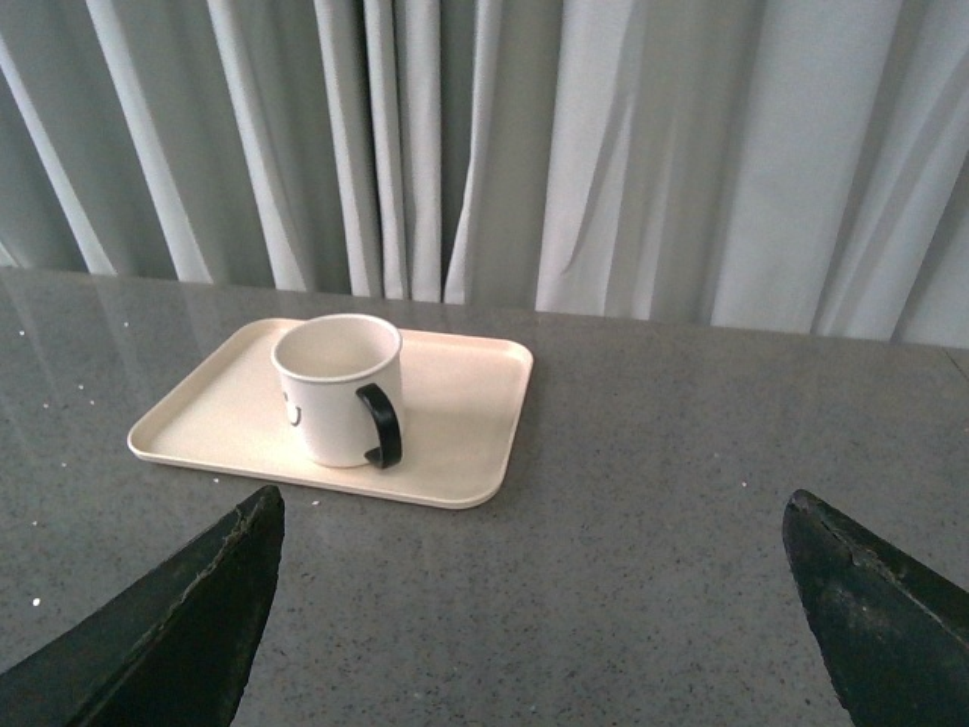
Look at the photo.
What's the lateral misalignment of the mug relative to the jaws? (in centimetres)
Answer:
12.5cm to the left
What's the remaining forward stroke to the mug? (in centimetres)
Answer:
34.0cm
